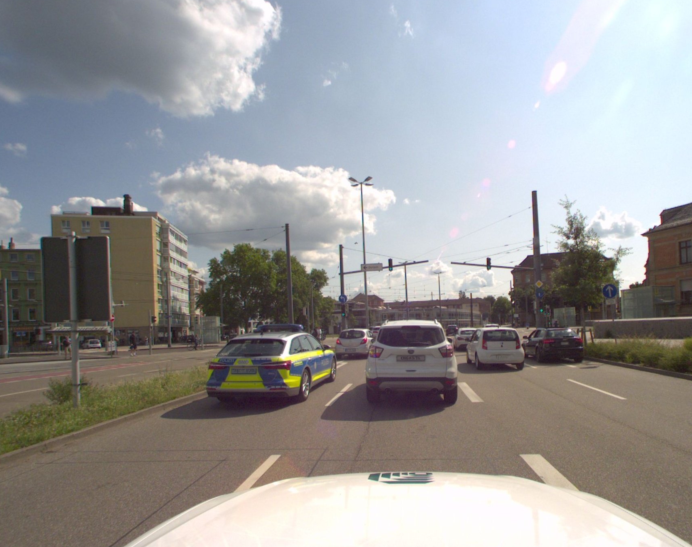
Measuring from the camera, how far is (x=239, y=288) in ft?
269

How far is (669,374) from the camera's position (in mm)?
9861

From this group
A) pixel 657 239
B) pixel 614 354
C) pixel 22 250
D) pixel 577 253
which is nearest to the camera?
pixel 614 354

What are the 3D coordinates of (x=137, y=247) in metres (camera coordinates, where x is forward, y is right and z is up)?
(76.35, -36.37, 4.08)

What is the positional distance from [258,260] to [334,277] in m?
50.5

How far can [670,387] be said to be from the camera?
8.04 meters

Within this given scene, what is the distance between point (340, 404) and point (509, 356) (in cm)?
736

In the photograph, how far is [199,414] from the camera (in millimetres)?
7199

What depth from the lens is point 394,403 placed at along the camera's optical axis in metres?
7.24

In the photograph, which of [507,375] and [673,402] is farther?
[507,375]

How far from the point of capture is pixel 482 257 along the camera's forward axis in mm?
27135

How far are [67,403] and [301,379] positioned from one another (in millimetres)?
4759

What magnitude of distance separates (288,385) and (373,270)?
20.6 meters

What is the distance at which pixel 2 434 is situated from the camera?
5.98m

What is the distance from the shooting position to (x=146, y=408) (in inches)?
288

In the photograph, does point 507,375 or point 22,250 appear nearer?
point 507,375

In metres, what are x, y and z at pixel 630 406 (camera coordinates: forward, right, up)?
(6.32, 5.18, -2.36)

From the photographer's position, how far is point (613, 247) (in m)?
17.3

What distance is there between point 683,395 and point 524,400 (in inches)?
134

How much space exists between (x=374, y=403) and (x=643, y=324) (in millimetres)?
27586

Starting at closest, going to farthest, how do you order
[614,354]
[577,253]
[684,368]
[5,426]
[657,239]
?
[5,426]
[684,368]
[614,354]
[577,253]
[657,239]

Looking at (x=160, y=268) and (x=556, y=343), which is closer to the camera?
(x=556, y=343)

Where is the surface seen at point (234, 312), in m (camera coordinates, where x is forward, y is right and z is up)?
(77.98, -20.68, -7.59)
